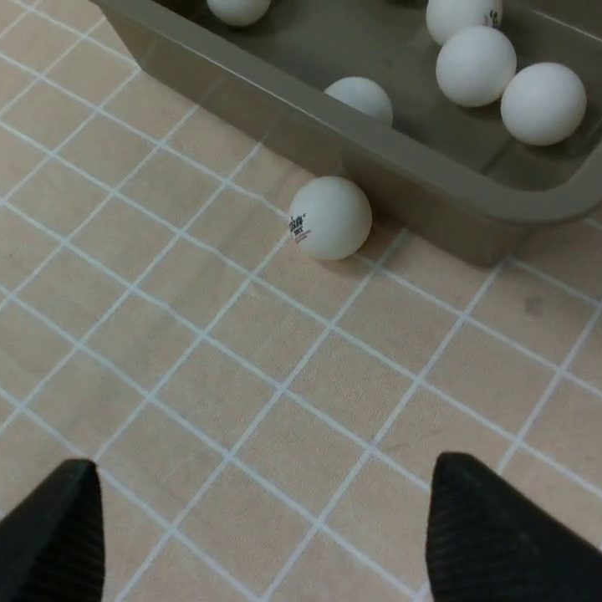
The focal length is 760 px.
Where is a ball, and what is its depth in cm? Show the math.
Location: (331, 216)
Opposite edges: (330, 176), (330, 260)
Apparent size = 260 - 176 = 84 px
Actual size ≈ 4.0 cm
Depth = focal length × actual size / apparent size = 760 × 4.0 / 84 = 36.2 cm
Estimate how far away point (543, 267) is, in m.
0.37
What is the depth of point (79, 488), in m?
0.10
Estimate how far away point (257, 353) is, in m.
0.36
